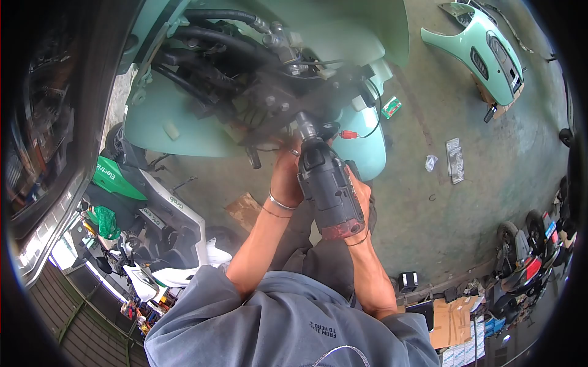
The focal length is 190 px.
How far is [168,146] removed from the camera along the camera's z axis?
0.886ft

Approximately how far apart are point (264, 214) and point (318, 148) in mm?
170

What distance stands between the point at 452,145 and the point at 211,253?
198.2 cm

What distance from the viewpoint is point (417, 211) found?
48.11 inches

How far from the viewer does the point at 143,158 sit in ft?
3.88

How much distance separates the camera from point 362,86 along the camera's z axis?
199mm

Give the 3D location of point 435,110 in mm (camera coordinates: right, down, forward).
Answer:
(844, -431, 842)

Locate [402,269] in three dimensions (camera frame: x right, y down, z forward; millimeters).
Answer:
(1163, 939, 1635)

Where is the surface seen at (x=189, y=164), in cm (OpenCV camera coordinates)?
(-93.8, -15.4, 149.6)

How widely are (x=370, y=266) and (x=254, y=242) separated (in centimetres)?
22.0

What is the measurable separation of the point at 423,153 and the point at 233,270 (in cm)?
121.0

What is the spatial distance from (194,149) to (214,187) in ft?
4.46

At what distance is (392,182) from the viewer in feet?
3.82

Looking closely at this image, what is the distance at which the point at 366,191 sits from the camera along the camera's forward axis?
0.27m

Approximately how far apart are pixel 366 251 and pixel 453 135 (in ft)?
3.85

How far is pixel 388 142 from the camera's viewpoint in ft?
3.29

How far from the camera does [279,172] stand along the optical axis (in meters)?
0.30

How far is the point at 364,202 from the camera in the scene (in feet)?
0.86
